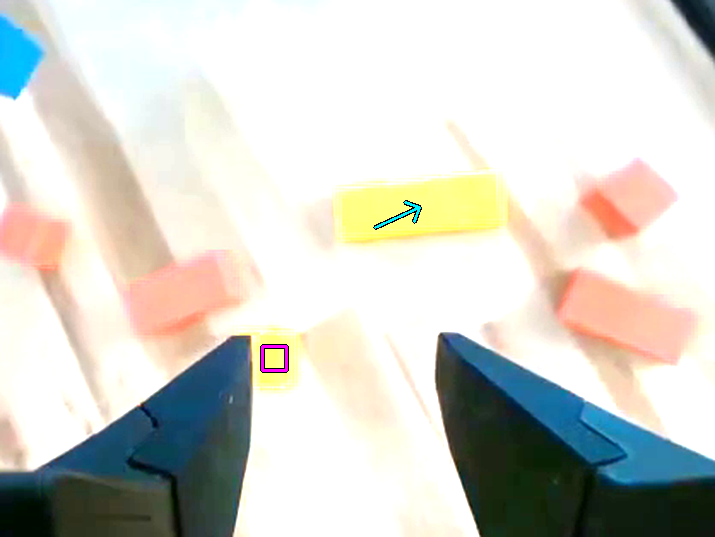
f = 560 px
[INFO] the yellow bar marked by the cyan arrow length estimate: 0.093 m
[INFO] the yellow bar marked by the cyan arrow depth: 0.307 m
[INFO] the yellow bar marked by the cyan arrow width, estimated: 0.031 m
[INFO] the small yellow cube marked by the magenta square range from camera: 0.298 m
